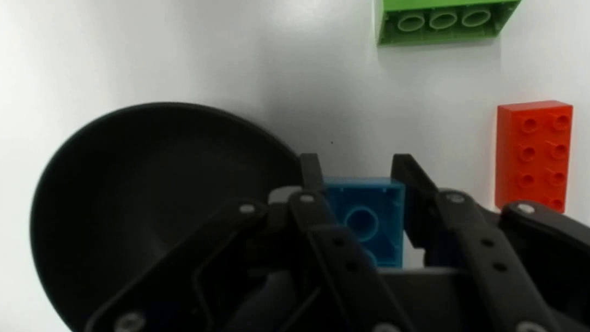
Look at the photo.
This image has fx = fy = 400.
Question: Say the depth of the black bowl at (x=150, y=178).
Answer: about 0.247 meters

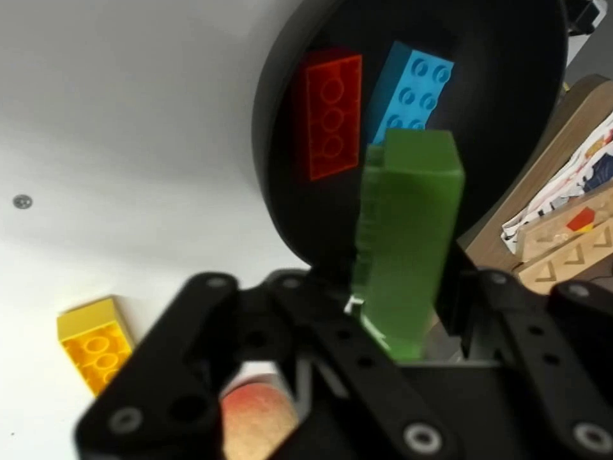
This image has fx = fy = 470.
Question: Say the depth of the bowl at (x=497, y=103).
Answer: about 0.259 meters

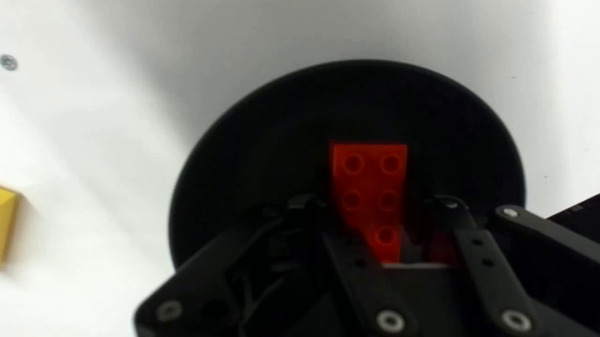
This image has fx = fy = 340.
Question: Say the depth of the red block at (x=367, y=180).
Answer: about 0.155 meters

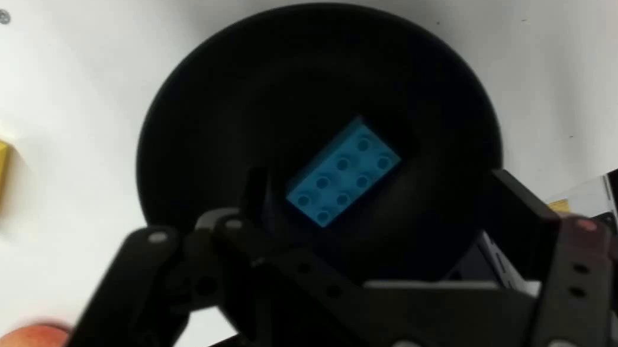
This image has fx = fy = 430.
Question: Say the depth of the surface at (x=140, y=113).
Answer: about 0.249 meters

